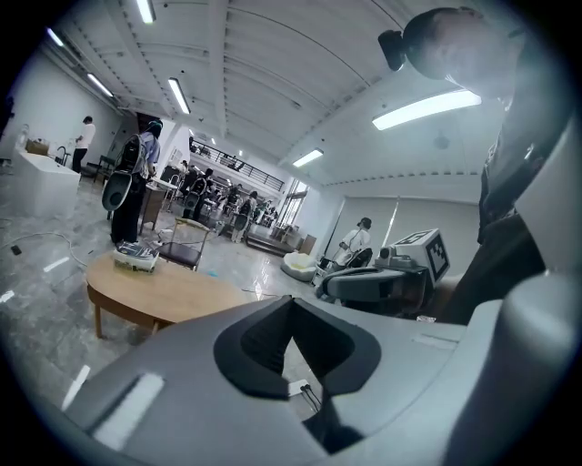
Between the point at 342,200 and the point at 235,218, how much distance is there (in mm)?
3252

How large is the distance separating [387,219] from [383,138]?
5.801 ft

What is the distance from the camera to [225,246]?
3144mm

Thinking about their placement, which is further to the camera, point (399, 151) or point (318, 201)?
point (318, 201)

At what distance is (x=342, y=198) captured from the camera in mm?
4152

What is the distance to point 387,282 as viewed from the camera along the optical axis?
0.478 feet

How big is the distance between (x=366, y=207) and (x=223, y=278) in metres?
3.65

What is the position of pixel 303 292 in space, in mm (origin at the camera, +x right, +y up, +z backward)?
(242, -1170, -2469)

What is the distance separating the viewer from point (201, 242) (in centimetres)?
264.5

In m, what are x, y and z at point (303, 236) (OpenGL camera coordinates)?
(0.491, -0.199, -5.253)

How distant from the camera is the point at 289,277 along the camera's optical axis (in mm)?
2985

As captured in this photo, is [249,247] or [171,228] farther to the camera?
[249,247]

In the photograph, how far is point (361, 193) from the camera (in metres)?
3.44

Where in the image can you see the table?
(164, 292)

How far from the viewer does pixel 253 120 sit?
8.515ft

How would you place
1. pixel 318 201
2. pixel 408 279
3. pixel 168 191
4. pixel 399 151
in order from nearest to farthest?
pixel 408 279, pixel 399 151, pixel 168 191, pixel 318 201

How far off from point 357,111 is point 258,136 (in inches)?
105.29

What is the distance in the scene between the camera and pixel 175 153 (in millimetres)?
4177
